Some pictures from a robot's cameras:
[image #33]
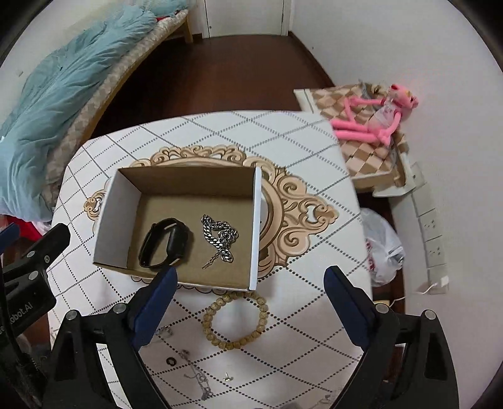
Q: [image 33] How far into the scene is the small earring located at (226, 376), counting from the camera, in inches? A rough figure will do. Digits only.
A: 7
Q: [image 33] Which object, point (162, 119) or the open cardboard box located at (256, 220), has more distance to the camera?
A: point (162, 119)
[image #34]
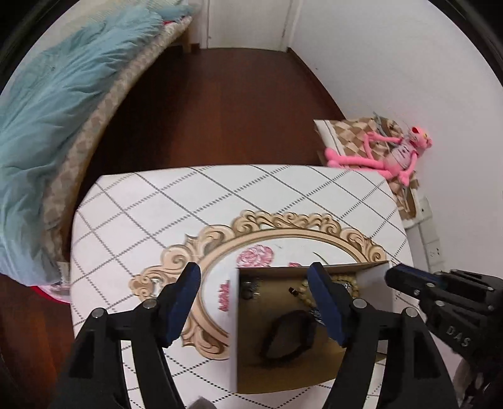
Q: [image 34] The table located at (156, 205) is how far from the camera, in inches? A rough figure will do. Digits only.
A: 10
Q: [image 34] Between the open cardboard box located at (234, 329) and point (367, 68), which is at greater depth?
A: point (367, 68)
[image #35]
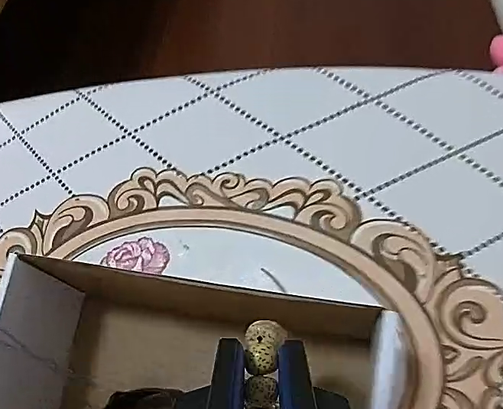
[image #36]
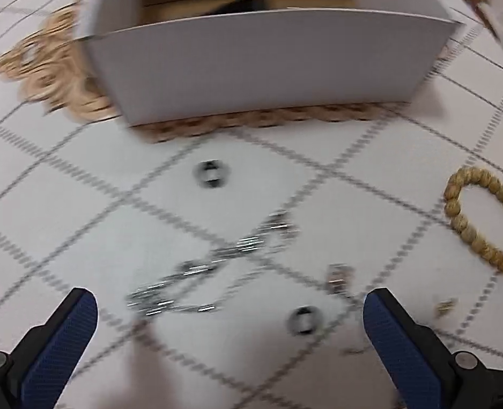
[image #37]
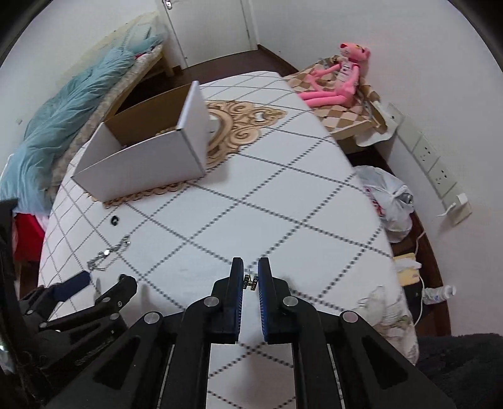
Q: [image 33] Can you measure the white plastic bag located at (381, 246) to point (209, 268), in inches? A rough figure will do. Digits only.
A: 21
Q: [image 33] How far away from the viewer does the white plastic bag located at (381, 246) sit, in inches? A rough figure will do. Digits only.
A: 20
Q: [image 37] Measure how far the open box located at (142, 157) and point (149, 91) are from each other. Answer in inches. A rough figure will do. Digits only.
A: 82
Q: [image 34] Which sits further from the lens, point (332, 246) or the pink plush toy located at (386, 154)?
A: pink plush toy located at (386, 154)
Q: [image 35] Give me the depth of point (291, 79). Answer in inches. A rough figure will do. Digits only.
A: 12
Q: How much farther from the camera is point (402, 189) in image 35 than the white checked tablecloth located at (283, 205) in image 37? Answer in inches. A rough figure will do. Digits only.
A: 3
